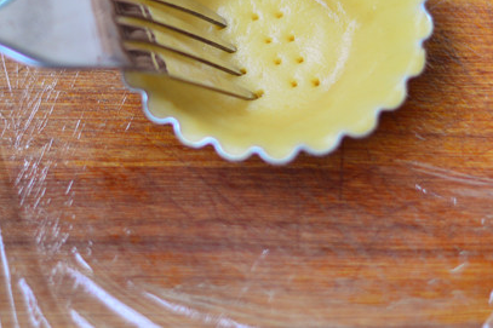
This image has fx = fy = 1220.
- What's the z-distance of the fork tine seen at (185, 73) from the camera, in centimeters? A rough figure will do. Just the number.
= 29
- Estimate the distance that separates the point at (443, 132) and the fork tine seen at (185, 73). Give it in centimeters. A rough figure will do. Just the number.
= 7
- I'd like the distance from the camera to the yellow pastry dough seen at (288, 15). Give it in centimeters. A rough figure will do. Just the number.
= 32
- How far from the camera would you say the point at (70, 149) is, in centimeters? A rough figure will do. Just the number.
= 31
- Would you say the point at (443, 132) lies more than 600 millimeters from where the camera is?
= no
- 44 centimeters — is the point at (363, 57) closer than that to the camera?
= yes
